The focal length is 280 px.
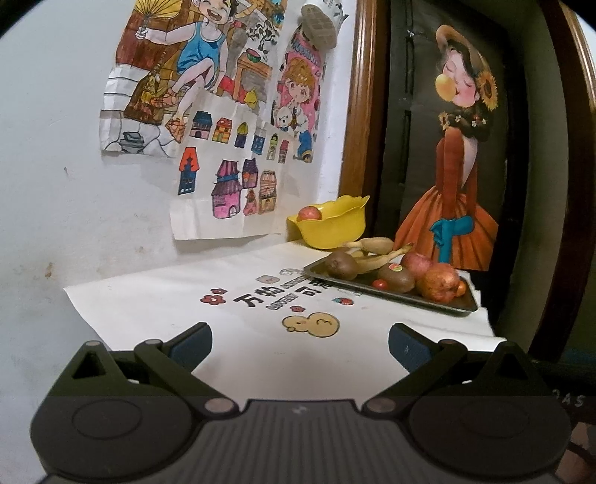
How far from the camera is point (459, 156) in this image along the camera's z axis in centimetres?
104.2

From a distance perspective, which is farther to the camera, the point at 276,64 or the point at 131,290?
the point at 276,64

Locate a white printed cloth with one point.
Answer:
[209, 320]

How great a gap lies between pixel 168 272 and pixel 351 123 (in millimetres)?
746

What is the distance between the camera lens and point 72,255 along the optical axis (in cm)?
26.3

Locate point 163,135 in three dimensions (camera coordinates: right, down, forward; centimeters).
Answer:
(-20.9, -19.2, 35.2)

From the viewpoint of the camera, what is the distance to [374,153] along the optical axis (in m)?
0.94

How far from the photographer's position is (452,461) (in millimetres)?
37

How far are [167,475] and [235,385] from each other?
0.17m

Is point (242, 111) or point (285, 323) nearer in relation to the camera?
point (285, 323)

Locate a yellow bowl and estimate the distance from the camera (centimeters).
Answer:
[332, 223], 66.4 centimeters

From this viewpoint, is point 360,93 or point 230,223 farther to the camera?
point 360,93

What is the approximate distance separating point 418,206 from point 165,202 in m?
1.00

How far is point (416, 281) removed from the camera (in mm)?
450

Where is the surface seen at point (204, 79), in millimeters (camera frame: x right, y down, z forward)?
(-167, -315, 380)

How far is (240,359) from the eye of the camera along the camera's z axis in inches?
8.99

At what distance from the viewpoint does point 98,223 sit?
11.57 inches

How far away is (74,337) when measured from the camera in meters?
0.21

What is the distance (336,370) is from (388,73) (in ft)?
3.87

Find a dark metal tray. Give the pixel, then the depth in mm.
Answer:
(440, 302), 384 mm
